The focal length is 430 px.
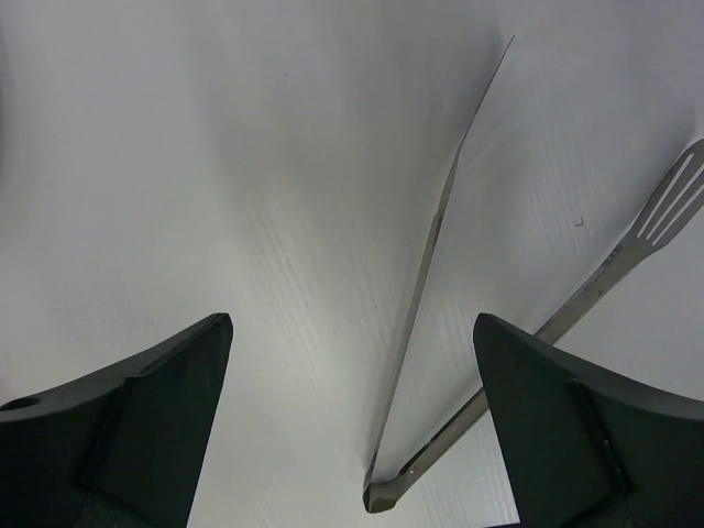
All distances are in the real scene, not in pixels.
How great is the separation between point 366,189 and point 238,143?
0.074 meters

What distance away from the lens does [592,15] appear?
0.642ft

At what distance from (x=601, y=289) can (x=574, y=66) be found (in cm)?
11.2

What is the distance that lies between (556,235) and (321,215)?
0.411ft

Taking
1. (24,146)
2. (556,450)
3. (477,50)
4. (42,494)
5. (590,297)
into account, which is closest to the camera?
(42,494)

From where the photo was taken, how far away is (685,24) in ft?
0.630

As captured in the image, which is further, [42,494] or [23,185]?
[23,185]

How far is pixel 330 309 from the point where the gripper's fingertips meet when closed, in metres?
0.105

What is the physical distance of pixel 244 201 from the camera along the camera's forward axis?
24.2 cm

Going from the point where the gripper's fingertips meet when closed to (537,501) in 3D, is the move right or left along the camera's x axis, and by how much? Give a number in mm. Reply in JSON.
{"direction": "right", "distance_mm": 45}

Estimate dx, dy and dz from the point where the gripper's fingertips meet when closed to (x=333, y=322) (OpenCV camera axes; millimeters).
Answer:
(-12, 13, 106)

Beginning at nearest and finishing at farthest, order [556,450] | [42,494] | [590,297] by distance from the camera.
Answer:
1. [42,494]
2. [556,450]
3. [590,297]

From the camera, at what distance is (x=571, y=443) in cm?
8.5

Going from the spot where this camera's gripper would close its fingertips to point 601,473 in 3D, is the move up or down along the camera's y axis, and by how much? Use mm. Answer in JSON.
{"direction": "down", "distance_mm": 17}

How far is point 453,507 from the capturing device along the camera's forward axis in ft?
0.924

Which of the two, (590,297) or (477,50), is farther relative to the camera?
(590,297)

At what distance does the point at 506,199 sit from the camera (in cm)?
22.3

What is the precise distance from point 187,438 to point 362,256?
14.7 centimetres

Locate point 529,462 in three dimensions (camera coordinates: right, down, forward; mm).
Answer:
(43, 48, 106)

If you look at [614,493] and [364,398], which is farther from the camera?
[364,398]

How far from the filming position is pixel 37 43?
233 mm

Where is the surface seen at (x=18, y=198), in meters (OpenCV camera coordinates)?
(-0.207, -0.043, 0.260)

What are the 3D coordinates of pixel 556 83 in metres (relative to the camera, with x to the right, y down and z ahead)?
(0.096, -0.089, 0.205)

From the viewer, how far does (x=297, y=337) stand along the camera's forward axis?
261mm

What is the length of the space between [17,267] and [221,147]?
0.538 feet

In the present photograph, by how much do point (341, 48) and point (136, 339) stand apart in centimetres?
21.5

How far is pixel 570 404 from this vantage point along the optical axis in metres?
0.086
